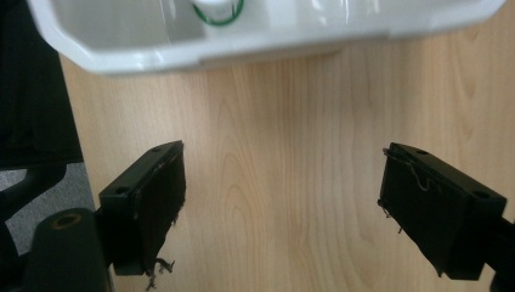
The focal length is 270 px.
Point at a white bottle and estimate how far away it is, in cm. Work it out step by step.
Position in the image: (222, 13)
Endpoints: (197, 12), (238, 12)
Size in the image = 238 - 197 = 41 px
Actual size ≈ 3.3 cm
Distance from the camera = focal length * actual size / size in the image = 270 * 3.3 / 41 = 21.7 cm
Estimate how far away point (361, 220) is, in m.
0.256
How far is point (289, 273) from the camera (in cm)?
26.2
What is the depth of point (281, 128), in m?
0.234
